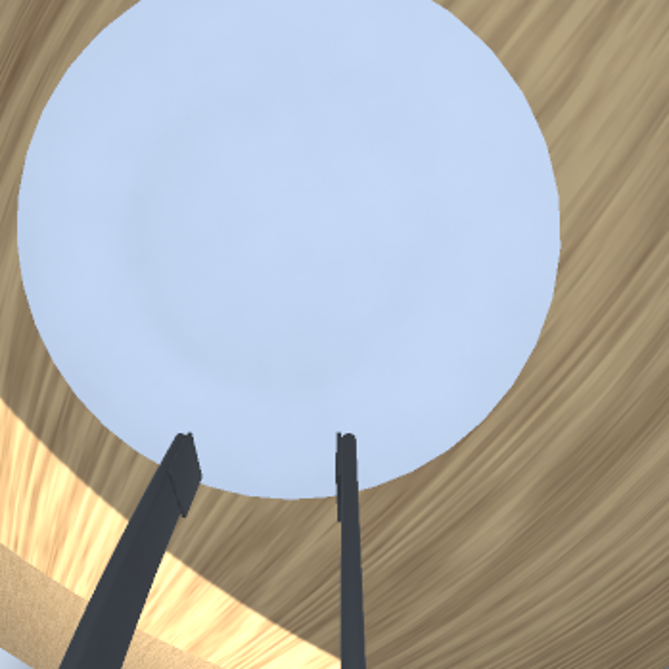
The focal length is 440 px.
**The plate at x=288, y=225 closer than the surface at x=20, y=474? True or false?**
true

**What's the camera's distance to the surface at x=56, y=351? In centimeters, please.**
about 18.6 centimeters

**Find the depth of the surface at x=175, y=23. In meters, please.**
about 0.137 meters

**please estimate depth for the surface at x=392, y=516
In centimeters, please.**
about 23.5 centimeters

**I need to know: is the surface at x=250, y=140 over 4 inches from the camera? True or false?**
true

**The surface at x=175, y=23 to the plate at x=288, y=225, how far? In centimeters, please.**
about 9.8 centimeters

